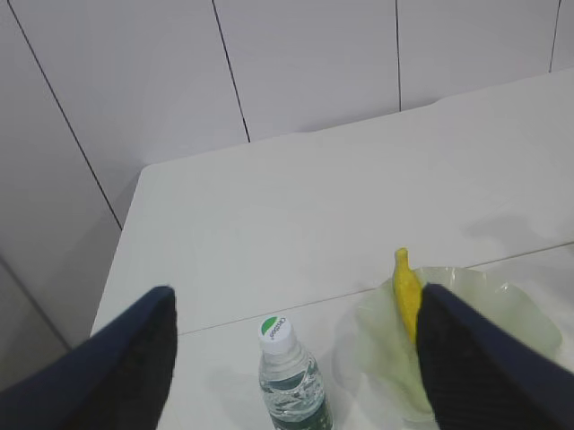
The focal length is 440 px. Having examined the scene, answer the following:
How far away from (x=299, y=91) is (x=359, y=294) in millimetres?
594

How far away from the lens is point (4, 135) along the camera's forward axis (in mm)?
1033

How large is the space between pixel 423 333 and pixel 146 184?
1006 millimetres

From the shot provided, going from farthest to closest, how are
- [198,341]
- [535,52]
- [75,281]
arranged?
1. [75,281]
2. [535,52]
3. [198,341]

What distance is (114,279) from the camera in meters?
0.771

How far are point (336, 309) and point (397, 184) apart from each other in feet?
1.094

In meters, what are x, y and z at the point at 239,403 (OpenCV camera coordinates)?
(-0.059, 0.244, 0.534)

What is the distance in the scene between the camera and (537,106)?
3.360 feet

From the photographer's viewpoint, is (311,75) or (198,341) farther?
(311,75)

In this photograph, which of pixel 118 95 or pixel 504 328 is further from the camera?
pixel 118 95

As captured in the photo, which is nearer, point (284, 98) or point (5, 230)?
point (284, 98)

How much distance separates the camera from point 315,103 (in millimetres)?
1098

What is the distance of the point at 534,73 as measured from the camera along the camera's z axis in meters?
1.145

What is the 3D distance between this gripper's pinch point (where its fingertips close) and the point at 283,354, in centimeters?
28.6

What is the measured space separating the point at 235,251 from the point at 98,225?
599mm

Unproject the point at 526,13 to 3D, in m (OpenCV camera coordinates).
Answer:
(0.566, -0.443, 1.053)

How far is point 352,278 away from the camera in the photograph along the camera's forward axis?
67.6cm

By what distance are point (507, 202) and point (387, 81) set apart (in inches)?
18.44

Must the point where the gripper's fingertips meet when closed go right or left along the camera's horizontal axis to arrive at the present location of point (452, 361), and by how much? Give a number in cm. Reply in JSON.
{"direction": "right", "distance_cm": 3.3}

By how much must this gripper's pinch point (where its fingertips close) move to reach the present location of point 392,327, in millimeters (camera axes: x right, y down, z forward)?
(130, 129, 440)

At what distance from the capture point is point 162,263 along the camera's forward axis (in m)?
0.784

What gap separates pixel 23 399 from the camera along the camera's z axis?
0.230 ft

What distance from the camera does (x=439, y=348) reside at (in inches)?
4.03

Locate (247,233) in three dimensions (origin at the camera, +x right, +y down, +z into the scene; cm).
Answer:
(-7.5, 6.1, 81.6)

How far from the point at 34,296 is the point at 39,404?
1447mm

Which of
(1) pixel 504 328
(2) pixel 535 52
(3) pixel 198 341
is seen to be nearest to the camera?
(1) pixel 504 328

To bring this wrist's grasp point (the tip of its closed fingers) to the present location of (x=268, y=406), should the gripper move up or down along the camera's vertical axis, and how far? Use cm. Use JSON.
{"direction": "down", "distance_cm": 16.3}
